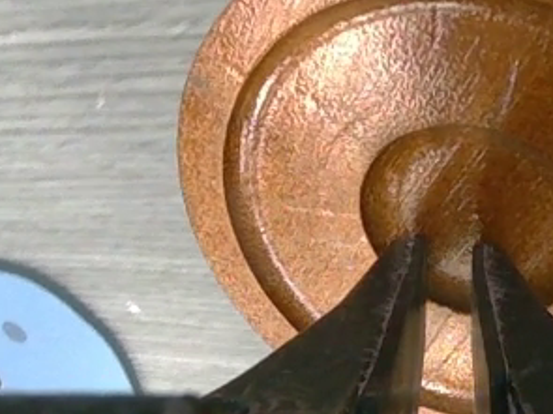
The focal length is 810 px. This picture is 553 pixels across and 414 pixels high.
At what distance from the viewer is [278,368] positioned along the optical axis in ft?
0.30

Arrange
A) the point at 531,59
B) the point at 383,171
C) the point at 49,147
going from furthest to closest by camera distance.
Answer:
the point at 49,147
the point at 383,171
the point at 531,59

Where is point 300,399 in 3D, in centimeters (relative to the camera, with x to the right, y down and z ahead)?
(0.3, 1.8, 7.9)

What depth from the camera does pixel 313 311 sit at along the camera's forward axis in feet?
0.54

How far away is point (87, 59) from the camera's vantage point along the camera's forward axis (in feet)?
0.54

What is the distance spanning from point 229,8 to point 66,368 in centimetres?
12.5

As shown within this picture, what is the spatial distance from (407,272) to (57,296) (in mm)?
111

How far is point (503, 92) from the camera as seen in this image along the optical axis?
12.0 cm

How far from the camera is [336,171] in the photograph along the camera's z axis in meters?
0.14

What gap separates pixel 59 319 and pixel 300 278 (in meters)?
0.08

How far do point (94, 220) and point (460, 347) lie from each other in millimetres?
87

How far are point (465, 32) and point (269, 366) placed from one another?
59mm

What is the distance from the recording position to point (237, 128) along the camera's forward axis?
147 mm

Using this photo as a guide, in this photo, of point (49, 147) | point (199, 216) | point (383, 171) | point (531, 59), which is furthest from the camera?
point (49, 147)

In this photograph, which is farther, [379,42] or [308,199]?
[308,199]

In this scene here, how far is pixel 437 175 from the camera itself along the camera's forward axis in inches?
5.29

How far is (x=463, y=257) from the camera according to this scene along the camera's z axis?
141 mm

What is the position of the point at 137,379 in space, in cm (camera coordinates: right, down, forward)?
(-3.3, 4.3, 21.9)

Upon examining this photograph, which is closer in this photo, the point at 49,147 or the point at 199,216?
the point at 199,216

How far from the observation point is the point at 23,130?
185 mm

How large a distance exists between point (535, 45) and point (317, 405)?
0.07 m

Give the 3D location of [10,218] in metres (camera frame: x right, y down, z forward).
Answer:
(-0.059, 0.002, 0.203)

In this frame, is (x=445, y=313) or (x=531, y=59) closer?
(x=531, y=59)
